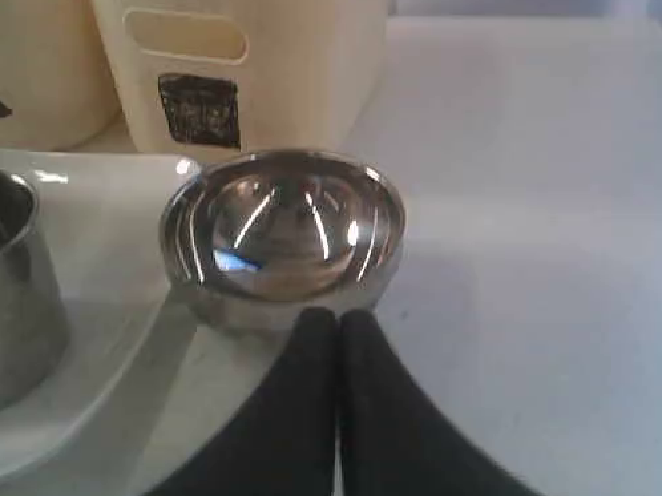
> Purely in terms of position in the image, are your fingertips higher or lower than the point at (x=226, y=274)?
lower
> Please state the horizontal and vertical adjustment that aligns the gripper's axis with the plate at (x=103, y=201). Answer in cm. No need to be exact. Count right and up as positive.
[-15, -9]
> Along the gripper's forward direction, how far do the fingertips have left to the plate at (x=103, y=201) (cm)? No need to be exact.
30
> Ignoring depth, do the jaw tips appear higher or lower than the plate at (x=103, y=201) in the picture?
lower
